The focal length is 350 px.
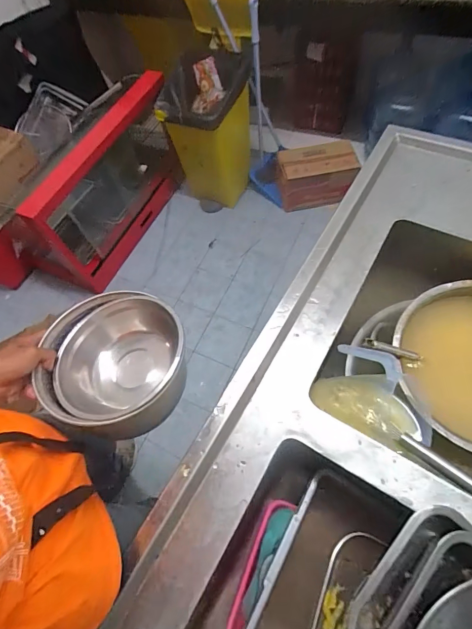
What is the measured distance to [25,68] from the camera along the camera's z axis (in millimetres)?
1642

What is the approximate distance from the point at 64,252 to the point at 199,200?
2.645ft

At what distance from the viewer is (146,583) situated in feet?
1.727

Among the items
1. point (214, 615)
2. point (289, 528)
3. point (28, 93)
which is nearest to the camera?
point (289, 528)

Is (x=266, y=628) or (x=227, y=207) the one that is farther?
(x=227, y=207)

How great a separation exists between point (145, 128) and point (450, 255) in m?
1.727

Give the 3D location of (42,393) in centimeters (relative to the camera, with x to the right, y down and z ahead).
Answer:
(-29.0, 11.6, 53.2)

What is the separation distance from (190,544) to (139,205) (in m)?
1.703

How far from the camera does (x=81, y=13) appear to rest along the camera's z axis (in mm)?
1592

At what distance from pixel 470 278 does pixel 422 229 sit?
0.147m

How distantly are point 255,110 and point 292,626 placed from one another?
2.300m

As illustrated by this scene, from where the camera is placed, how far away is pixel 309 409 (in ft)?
2.021

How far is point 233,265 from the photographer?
72.07 inches

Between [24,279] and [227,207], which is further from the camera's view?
[227,207]

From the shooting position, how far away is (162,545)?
541mm

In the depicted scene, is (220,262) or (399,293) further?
(220,262)

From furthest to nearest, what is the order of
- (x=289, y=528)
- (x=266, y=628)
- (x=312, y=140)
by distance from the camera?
(x=312, y=140), (x=266, y=628), (x=289, y=528)

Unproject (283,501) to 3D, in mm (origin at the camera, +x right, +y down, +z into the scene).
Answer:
(100, 395, 792)

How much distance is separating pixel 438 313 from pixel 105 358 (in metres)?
0.692

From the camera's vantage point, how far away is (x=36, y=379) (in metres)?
0.535

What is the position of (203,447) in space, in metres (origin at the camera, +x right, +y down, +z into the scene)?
(-0.052, 0.211, 0.583)

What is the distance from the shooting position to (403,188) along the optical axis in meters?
0.816

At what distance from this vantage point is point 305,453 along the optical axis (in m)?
0.793
